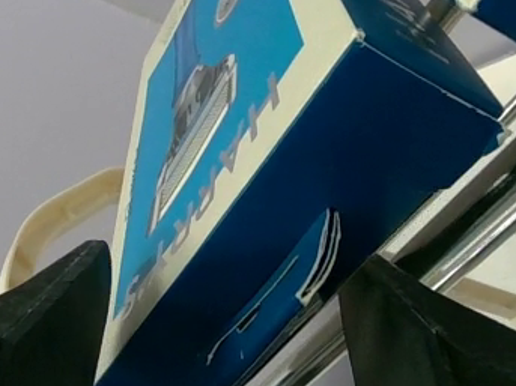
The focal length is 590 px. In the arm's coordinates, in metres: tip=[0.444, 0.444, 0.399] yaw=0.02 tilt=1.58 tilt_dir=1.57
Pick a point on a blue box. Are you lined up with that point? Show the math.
Blue box: pixel (304, 114)
Where the gripper would land if lowered vertically: (213, 246)
Error right in the picture ≈ 0.057 m
Error up in the picture ≈ -0.012 m (measured parallel to the ground, though from here the point appears above the landing spot)
Picture right, in the arm's axes = (cos(yaw), sin(yaw)) = (cos(0.02), sin(0.02)) = (1.000, 0.020)
Picture up, in the arm's axes = (-sin(yaw), cos(yaw)) = (-0.020, 1.000)
Move = error right * picture right + error up * picture up = 0.057 * (1.000, 0.020) + (-0.012) * (-0.020, 1.000) = (0.057, -0.011) m
Target = tip + move = (0.444, 0.444) + (0.057, -0.011) = (0.501, 0.433) m
Distance to move = sqrt(0.057^2 + (-0.011)^2) = 0.058 m
Lined up (within 0.02 m)? 0.058 >= 0.02, so no
